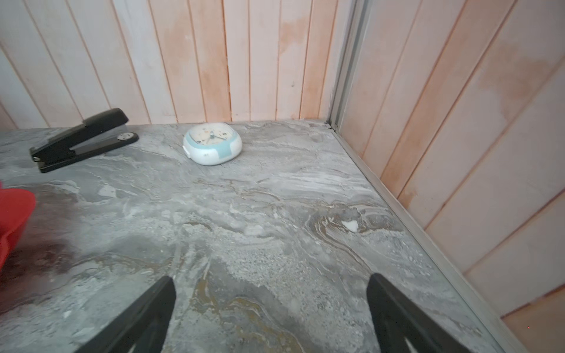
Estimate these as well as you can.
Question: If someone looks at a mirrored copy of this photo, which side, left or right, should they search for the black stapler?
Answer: right

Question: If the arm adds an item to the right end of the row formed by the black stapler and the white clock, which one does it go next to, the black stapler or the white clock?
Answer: the white clock

